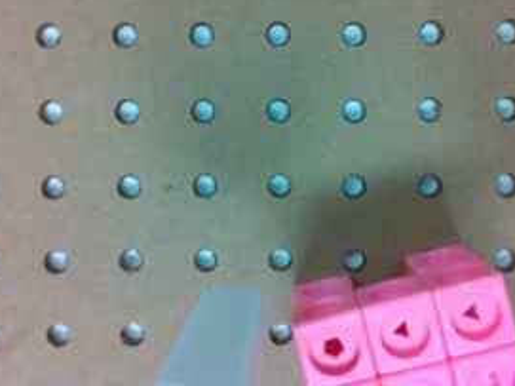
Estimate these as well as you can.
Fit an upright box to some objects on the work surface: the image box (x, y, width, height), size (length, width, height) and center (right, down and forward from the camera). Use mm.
pink plastic cube: [355, 276, 93, 99]; [20, 19, 40]; [41, 35, 178] mm

